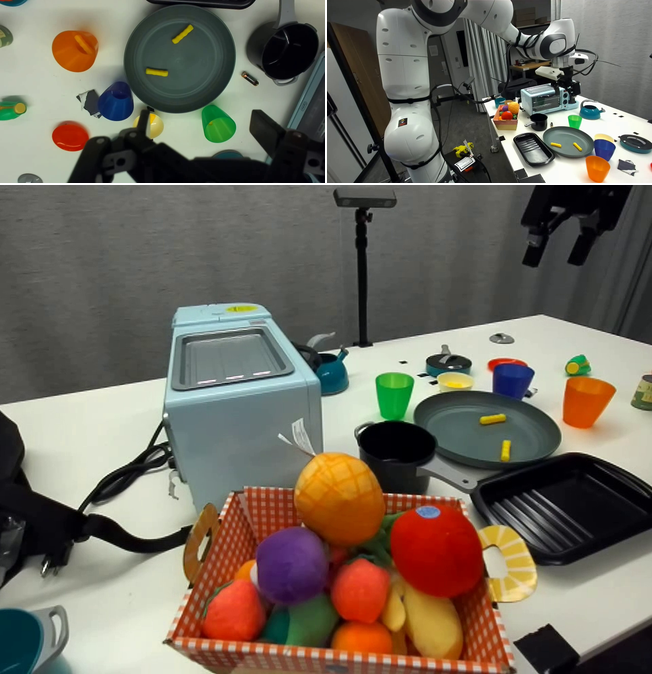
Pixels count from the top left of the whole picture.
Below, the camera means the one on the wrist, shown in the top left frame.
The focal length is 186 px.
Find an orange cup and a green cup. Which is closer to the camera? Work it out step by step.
Orange cup: at (73, 55), depth ≈ 40.4 cm
Green cup: at (218, 126), depth ≈ 50.5 cm
Comparison: 40.4 < 50.5
Closer to the camera: orange cup
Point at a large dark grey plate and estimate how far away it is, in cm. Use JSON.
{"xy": [192, 76], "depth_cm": 46.7}
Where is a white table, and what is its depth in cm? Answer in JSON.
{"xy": [63, 83], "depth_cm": 45.9}
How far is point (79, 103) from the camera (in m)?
0.485
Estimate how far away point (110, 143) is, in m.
0.108
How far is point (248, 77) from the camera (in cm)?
46.7
